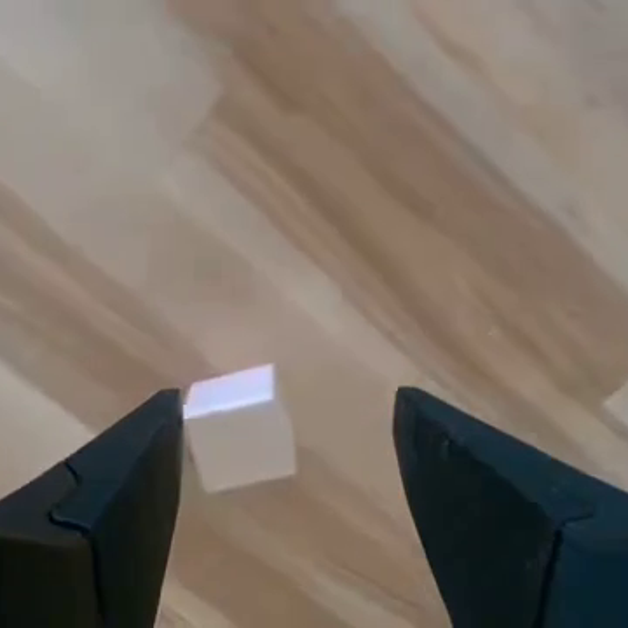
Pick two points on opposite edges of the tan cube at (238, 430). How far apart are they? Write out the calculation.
Physical size ≈ 3.7 cm
Endpoints: (225, 375), (252, 484)
Size in the image = sqrt((252 - 225)^2 + (484 - 375)^2) = 112 px
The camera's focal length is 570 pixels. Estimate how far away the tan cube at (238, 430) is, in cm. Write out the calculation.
Depth = focal length * physical size / size in the image = 570 * 3.7 / 112 = 18.8 cm
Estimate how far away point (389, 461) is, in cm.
21.0
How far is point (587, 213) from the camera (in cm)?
18.1
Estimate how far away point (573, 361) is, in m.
0.195
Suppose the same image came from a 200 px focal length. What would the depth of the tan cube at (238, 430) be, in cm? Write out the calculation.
Depth = focal length * physical size / size in the image = 200 * 3.7 / 112 = 6.6 cm
